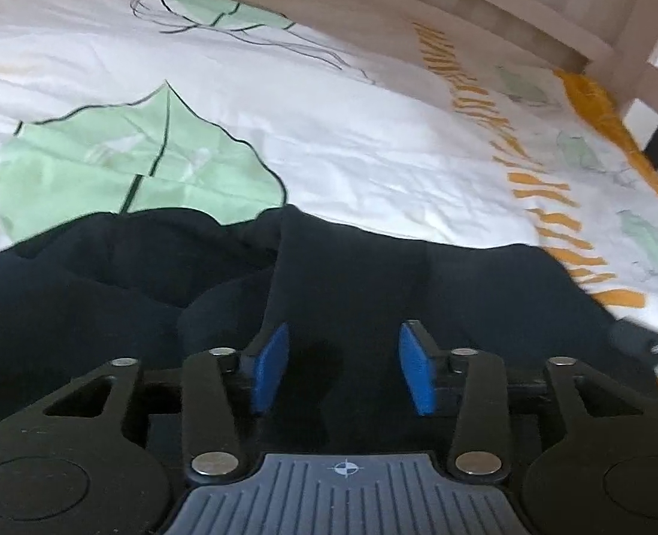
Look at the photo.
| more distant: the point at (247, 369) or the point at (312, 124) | The point at (312, 124) |
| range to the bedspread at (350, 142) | 41.4 cm |
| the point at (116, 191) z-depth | 25.4 cm |
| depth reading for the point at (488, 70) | 80.4 cm |
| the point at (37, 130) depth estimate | 26.9 cm |
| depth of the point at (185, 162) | 31.0 cm |
